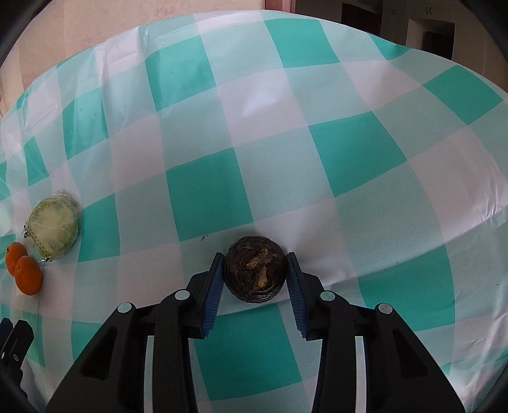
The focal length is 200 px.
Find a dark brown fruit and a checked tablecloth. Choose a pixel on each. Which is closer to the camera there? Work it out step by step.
Dark brown fruit: pixel (255, 274), depth ≈ 10.2 cm
Checked tablecloth: pixel (286, 143), depth ≈ 13.3 cm
Compare the depths: 10.2 < 13.3
Closer to the camera: dark brown fruit
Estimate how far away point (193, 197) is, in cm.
13.7
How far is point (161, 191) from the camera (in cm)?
13.8
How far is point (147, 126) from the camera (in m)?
0.14
